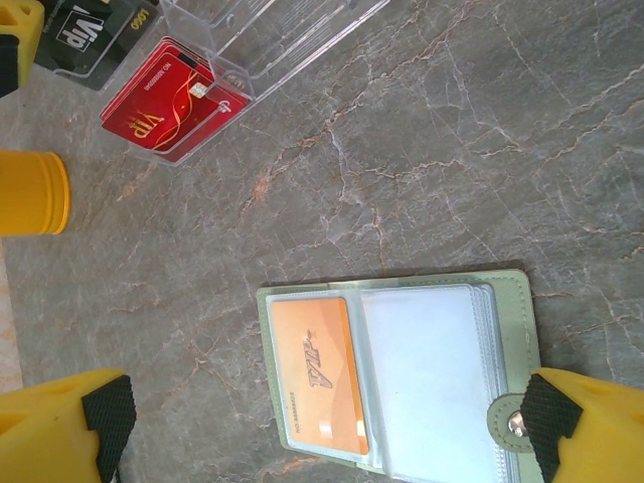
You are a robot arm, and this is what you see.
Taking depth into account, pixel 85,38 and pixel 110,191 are 167 millimetres apart.
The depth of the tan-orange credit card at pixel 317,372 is 224 millimetres.
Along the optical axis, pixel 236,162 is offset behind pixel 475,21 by 94 millimetres.
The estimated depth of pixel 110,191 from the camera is 365 millimetres.
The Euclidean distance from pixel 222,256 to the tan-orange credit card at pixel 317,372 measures 107 millimetres.
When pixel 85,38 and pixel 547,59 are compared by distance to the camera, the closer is pixel 547,59.
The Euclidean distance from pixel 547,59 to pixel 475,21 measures 35 millimetres.
